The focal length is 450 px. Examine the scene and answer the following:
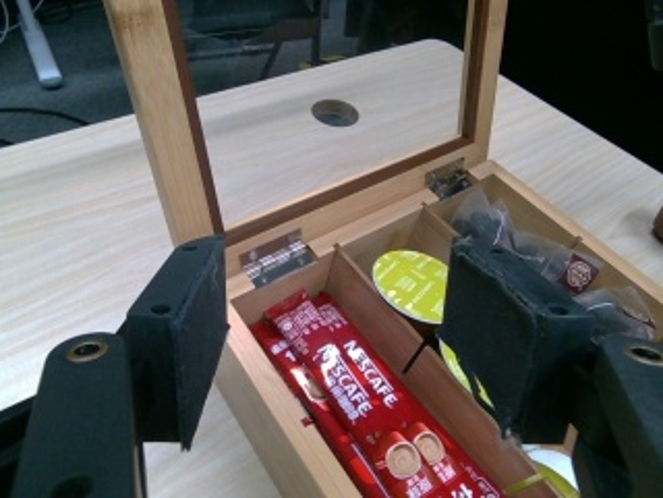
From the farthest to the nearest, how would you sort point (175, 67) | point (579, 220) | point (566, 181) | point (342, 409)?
point (566, 181), point (579, 220), point (342, 409), point (175, 67)

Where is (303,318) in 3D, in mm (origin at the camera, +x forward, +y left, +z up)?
(240, 15, -37)

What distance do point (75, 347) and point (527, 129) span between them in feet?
1.725

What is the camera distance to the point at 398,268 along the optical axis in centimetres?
24.7

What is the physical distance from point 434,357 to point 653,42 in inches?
7.11

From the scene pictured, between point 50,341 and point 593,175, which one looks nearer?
point 50,341

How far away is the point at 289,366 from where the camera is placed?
23.0 centimetres

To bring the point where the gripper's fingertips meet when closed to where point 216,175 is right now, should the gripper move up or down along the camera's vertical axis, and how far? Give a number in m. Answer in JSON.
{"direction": "up", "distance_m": 0.043}

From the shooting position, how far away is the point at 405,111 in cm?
27.2

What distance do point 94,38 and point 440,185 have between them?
1.848 meters

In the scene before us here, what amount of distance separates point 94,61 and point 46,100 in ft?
0.922

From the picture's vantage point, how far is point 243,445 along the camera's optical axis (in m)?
0.243

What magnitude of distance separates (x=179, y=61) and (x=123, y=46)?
2.0 cm

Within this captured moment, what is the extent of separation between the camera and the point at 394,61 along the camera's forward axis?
257 mm

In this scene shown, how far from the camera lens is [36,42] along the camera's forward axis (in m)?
1.515

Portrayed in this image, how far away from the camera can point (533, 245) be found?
294 mm

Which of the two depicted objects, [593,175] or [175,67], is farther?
[593,175]

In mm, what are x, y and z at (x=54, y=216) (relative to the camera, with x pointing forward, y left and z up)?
(320, 206, 24)

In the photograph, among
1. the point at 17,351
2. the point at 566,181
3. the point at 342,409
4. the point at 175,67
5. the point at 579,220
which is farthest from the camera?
the point at 566,181

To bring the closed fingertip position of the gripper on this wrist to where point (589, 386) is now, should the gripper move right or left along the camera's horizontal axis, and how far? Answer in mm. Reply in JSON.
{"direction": "right", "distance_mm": 37}

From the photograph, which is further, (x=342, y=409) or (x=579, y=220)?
(x=579, y=220)

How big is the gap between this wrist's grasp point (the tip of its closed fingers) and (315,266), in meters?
0.132

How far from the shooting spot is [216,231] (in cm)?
21.0

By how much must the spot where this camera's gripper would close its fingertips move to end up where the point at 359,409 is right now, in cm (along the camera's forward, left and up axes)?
(9.5, -1.1, -6.7)

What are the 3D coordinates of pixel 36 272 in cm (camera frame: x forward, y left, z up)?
(28.7, 19.8, -1.6)

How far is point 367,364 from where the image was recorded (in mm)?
232

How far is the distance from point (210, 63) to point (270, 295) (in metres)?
0.116
